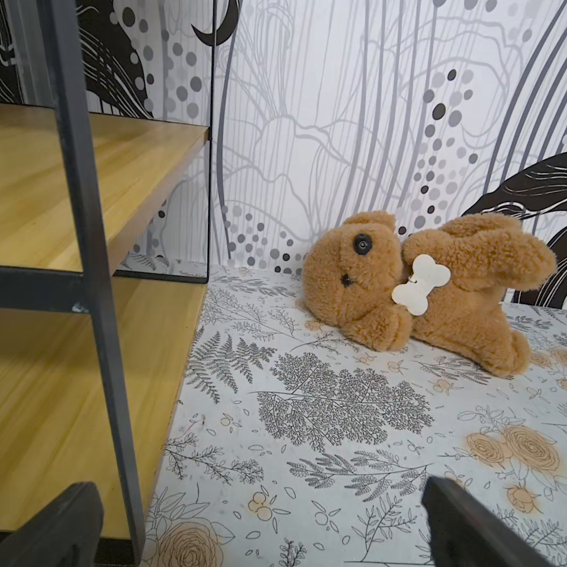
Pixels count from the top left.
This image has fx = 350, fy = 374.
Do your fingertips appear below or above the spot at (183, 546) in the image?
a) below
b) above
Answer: b
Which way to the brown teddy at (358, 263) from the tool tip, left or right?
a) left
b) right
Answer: b
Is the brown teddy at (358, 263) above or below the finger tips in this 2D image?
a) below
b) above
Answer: b
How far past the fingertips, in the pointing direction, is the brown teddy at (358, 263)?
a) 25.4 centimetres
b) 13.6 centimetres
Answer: a
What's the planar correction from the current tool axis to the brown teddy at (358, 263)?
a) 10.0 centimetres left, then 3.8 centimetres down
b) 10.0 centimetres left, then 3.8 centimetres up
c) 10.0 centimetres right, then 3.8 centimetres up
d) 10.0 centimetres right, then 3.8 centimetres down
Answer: d
